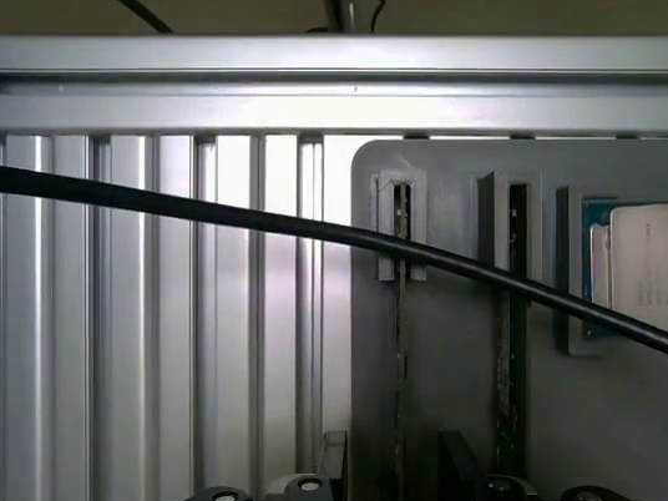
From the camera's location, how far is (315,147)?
0.616 feet

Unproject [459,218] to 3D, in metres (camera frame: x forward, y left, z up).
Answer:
(0.173, -0.045, 0.011)

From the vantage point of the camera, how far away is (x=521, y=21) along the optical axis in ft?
3.320

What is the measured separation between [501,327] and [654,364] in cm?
5.7

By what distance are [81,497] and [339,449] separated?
4.77 inches

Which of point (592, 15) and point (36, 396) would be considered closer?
point (36, 396)

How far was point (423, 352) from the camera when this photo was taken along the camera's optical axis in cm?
17.4

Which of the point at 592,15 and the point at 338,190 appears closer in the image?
the point at 338,190

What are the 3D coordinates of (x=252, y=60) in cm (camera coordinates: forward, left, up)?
(18.7, 3.0, 7.1)

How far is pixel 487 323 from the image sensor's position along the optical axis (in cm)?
17.3

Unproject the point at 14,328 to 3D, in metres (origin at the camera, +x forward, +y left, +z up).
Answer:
(0.190, 0.122, -0.030)

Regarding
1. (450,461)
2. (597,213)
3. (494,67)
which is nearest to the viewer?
(450,461)

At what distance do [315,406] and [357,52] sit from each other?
0.437ft

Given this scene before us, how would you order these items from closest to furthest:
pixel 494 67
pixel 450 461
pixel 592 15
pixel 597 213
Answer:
1. pixel 450 461
2. pixel 597 213
3. pixel 494 67
4. pixel 592 15

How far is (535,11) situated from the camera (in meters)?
1.011

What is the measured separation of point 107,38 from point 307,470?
0.179 m

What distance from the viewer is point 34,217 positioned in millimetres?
191

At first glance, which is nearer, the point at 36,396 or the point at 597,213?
the point at 597,213

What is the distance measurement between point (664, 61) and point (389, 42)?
0.339 ft

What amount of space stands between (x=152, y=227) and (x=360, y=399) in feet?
0.332

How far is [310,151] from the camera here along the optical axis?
0.616ft

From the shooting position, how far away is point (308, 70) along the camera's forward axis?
186 mm

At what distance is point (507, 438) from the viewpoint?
0.165 metres
